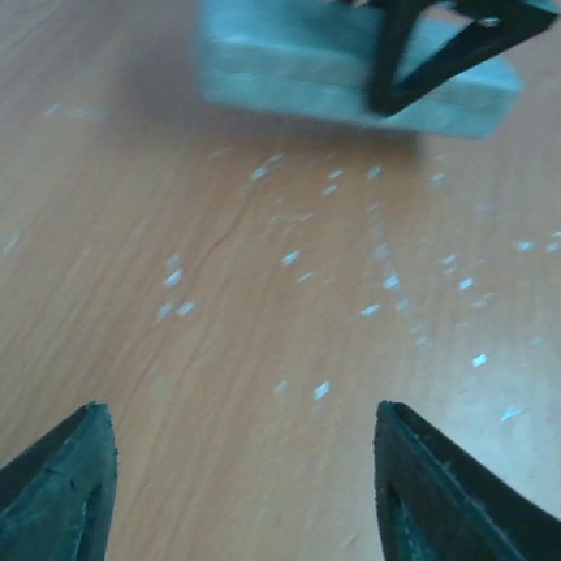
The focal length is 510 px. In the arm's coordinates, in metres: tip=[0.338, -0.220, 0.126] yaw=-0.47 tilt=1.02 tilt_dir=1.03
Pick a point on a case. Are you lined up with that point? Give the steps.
Case: pixel (306, 46)
Going straight down, the gripper lands at: (210, 511)
Offset right in the picture ≈ 0.033 m
Offset up in the picture ≈ 0.178 m
Picture right, in the arm's axes = (cos(yaw), sin(yaw)) = (cos(-0.47), sin(-0.47)) = (0.892, -0.453)
Picture up, in the arm's axes = (-sin(yaw), cos(yaw)) = (0.453, 0.892)
Move = offset right · picture right + offset up · picture up = 0.033 · (0.892, -0.453) + 0.178 · (0.453, 0.892) = (0.110, 0.144) m
New position = tip + move = (0.338, -0.220) + (0.110, 0.144) = (0.448, -0.076) m
Length of the move = √(0.110² + 0.144²) = 0.181 m
Lined up (within 0.02 m)? 0.181 ≥ 0.02, so no
